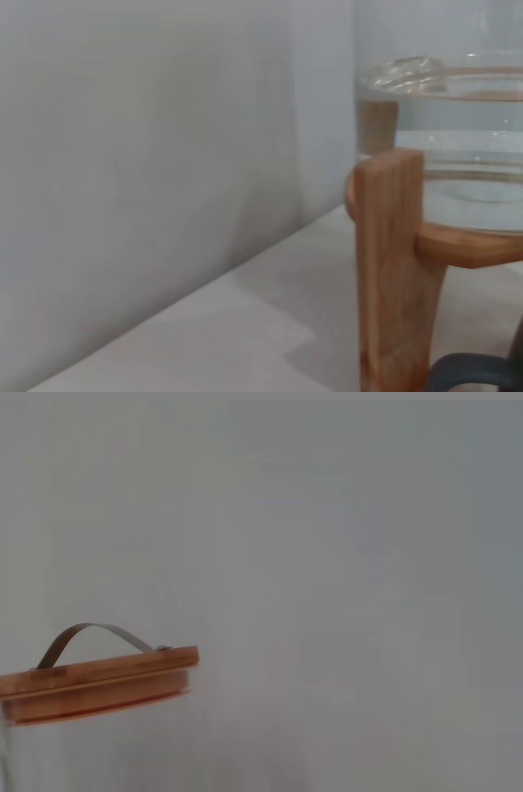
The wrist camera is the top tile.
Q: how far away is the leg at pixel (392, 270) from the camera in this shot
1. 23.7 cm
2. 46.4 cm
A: 1
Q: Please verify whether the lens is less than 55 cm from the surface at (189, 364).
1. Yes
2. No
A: 1
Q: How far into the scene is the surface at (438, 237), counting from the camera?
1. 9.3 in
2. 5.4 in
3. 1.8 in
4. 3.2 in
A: 1
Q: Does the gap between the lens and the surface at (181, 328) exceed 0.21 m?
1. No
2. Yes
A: 2
